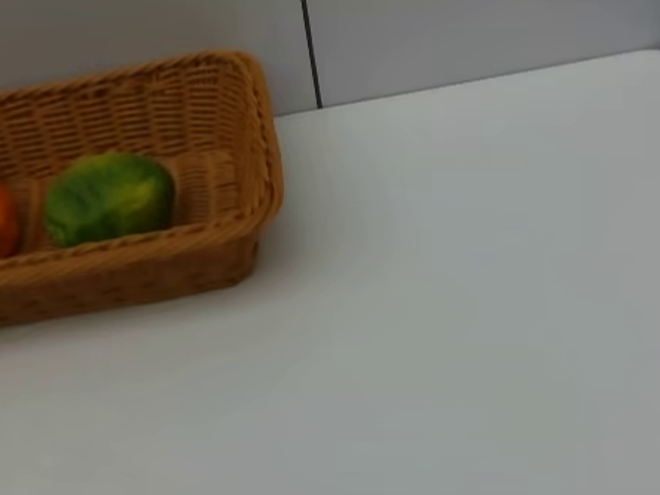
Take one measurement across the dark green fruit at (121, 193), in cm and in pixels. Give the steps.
Actual size: about 7.8 cm
Endpoints: (44, 207), (173, 184)
Apparent size = sqrt((173 - 44)^2 + (207 - 184)^2) = 131 px
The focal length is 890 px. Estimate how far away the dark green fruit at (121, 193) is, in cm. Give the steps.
Distance = focal length * actual size / apparent size = 890 * 7.8 / 131 = 53.0 cm
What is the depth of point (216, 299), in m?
0.554
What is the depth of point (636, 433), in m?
0.447
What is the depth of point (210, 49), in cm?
64.1
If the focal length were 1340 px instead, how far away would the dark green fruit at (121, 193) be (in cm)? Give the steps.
Distance = focal length * actual size / apparent size = 1340 * 7.8 / 131 = 79.8 cm
